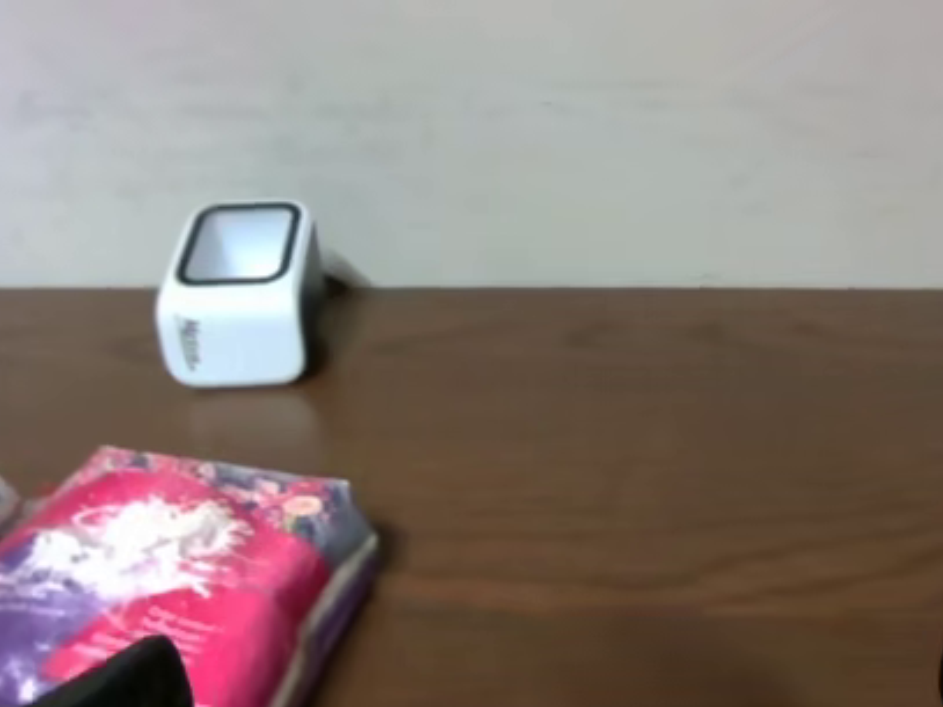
Q: Swinging the camera left or right would put the white scanner closer to the centre of view. Which is it?
A: Left.
Q: Which half of a mirrored copy of this photo contains the purple-pink pouch, right or left?
A: Right.
Q: Which of the gripper's sides, right or left, faces away from the white scanner from the wrist camera's view?
A: Right.
Q: With columns numbered from the right edge, is the column shift that would bring the purple-pink pouch to the centre negative or positive?
A: Negative.
Q: Suppose a laser rangefinder on the camera measures both. Which reflection returns sooner, the purple-pink pouch or the white scanner?
A: The purple-pink pouch.
